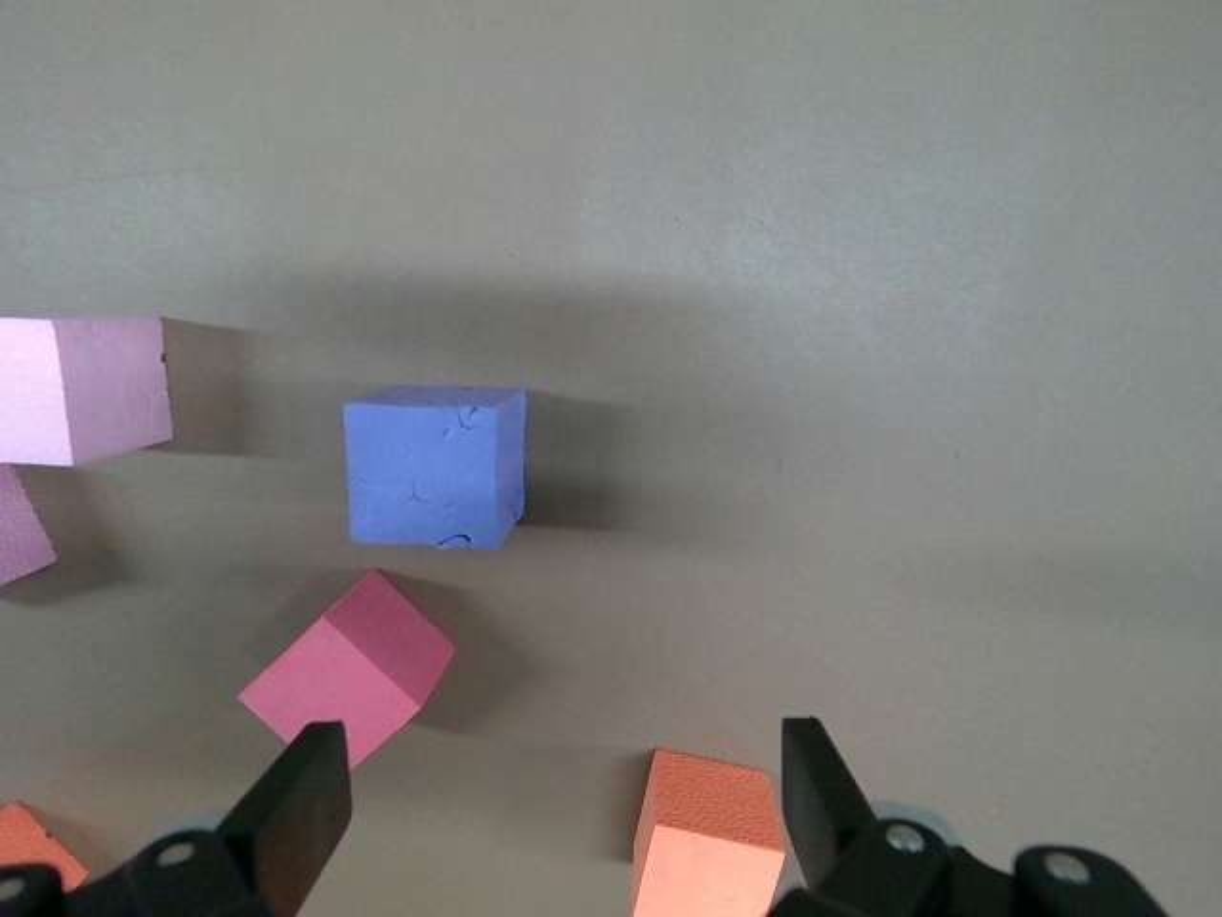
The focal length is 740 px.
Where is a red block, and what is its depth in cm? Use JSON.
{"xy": [352, 669], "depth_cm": 31.9}
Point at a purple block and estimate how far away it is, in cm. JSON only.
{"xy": [436, 469], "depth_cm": 29.6}
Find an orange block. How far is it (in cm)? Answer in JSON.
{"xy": [705, 843], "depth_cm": 32.6}
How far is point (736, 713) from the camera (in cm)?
37.6
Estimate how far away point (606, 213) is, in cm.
32.7
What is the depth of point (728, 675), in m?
0.372
